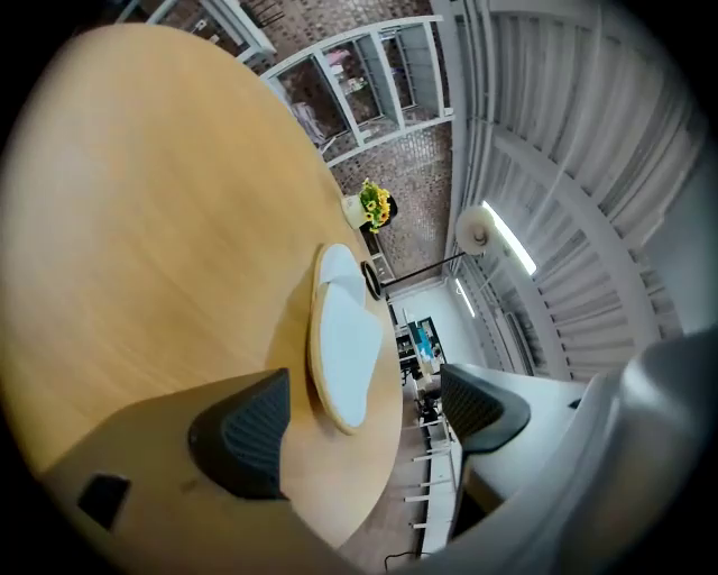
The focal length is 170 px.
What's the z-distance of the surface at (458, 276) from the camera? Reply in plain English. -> Roughly 508.7 centimeters from the viewpoint.
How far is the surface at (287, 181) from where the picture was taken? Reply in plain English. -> Around 27.2 centimeters.
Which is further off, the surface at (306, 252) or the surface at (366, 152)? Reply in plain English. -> I think the surface at (366, 152).
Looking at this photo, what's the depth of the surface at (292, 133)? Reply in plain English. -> Roughly 37.8 centimeters from the viewpoint.
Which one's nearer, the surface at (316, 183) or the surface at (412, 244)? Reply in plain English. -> The surface at (316, 183) is the nearer one.
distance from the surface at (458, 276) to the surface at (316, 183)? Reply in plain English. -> 566.6 centimeters or so.
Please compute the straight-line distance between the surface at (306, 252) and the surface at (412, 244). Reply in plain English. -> Around 431.1 centimeters, point to point.
